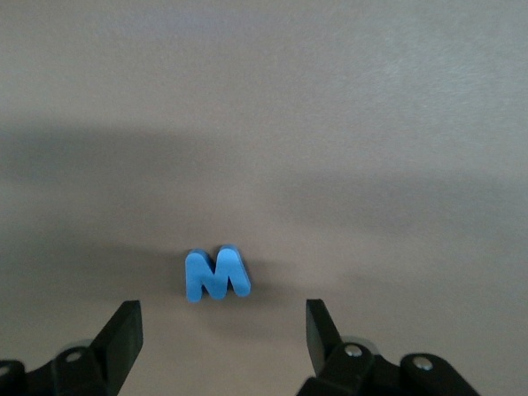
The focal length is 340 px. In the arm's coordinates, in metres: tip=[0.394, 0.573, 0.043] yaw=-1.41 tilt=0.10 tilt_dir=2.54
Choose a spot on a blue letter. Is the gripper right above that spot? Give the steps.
Blue letter: pixel (202, 272)
Spot straight below the gripper: (231, 276)
Error right in the image ≈ -0.017 m
Error up in the image ≈ 0.003 m
Image right, in the arm's axes = (cos(yaw), sin(yaw)) = (cos(-1.41), sin(-1.41)) = (0.160, -0.987)
Image up, in the arm's axes = (-sin(yaw), cos(yaw)) = (0.987, 0.160)
Move = error right · image right + error up · image up = -0.017 · (0.160, -0.987) + 0.003 · (0.987, 0.160) = (0.000, 0.017) m
Goal = tip + move = (0.394, 0.573) + (0.000, 0.017) = (0.394, 0.590) m
Length of the move = √(0.000² + 0.017²) = 0.017 m
Lined up (within 0.02 m)? 0.017 < 0.02, so yes
